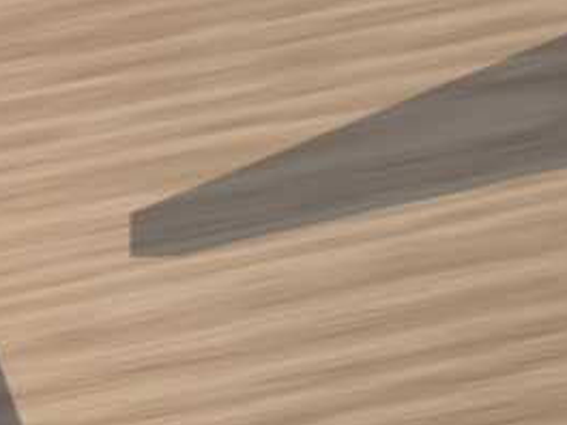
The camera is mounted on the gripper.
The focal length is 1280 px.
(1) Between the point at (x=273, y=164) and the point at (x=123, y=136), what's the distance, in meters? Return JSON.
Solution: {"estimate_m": 0.020}
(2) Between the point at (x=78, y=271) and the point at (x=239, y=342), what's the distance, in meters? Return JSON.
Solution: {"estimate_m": 0.024}
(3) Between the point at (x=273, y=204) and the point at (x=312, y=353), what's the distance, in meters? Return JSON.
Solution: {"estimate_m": 0.022}
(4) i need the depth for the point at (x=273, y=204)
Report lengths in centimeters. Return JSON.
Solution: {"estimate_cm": 17.0}
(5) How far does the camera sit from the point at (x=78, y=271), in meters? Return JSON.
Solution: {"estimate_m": 0.169}
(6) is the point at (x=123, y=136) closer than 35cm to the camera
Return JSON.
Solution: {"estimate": true}
